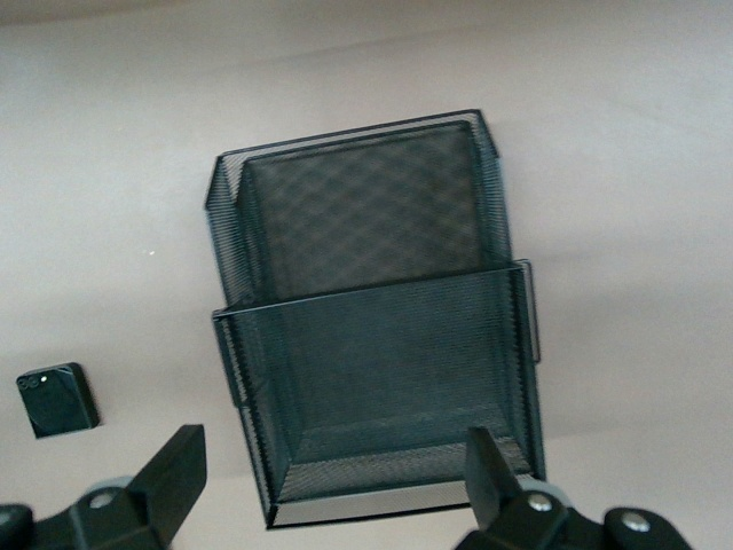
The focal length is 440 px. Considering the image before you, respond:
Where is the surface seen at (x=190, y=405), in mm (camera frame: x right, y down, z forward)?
(-216, 155, 534)

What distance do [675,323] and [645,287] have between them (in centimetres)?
5.6

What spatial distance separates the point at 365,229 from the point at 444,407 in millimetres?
223

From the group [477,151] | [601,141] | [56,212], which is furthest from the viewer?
[56,212]

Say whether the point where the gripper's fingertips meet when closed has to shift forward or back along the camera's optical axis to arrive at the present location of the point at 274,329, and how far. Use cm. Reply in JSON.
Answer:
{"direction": "forward", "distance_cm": 31.3}

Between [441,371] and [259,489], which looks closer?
[259,489]

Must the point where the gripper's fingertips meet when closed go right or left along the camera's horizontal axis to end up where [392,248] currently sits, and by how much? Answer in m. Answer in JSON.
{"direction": "right", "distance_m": 0.036}

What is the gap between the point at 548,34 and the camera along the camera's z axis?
0.447m

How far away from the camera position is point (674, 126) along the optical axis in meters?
0.456

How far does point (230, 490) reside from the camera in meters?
0.551

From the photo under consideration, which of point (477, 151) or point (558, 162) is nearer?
point (477, 151)

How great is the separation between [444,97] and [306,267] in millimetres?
234

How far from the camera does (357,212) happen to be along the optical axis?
48.5 cm

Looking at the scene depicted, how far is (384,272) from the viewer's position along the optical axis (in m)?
0.496

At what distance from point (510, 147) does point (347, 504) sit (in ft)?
1.268

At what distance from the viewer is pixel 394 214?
484 millimetres

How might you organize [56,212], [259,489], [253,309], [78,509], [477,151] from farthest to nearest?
[56,212] → [477,151] → [259,489] → [253,309] → [78,509]

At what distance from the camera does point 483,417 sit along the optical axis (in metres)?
0.497

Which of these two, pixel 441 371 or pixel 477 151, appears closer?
pixel 477 151

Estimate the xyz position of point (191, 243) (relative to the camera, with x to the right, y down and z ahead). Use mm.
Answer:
(-201, -38, 499)

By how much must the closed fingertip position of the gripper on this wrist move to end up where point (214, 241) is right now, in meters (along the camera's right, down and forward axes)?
(-0.116, -0.089, 0.200)

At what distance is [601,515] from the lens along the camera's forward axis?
536 mm

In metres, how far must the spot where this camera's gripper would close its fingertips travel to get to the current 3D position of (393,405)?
0.364

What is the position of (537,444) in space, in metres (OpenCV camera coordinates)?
(0.144, 0.143, 0.376)

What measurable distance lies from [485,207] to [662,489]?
41.1 centimetres

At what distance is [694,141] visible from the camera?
1.503 ft

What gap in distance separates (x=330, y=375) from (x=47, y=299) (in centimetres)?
34.7
